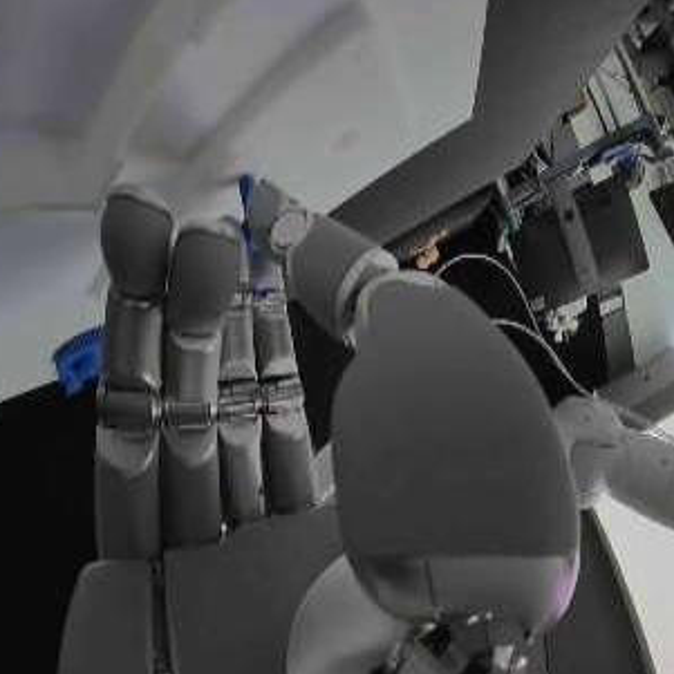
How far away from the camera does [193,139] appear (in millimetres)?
90

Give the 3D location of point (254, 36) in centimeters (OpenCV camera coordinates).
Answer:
(-2.2, -6.8, 6.6)

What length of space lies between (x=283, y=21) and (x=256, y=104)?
0.029 metres

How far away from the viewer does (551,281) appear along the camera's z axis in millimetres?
1038

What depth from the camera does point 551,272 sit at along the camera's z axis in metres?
1.025

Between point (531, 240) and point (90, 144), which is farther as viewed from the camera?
point (531, 240)

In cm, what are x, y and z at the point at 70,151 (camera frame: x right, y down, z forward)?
(-7.6, -4.3, 5.8)

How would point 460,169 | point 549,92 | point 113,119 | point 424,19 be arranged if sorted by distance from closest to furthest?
point 113,119 < point 424,19 < point 549,92 < point 460,169

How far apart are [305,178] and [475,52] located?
0.108m

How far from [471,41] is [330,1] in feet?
0.275

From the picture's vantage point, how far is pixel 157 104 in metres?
0.067

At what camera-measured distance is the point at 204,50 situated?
62 millimetres

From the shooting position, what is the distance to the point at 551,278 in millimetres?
1034

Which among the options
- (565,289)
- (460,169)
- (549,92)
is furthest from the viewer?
(565,289)

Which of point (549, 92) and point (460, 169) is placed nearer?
point (549, 92)

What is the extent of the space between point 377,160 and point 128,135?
0.525ft

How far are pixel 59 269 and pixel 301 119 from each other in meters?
0.121

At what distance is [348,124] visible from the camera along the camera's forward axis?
0.433 ft

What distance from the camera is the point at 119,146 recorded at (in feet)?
0.233

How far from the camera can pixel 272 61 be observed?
7.8cm

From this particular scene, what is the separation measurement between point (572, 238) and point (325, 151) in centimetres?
117.5

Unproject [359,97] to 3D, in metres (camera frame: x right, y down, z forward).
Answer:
(0.011, -0.084, 0.116)
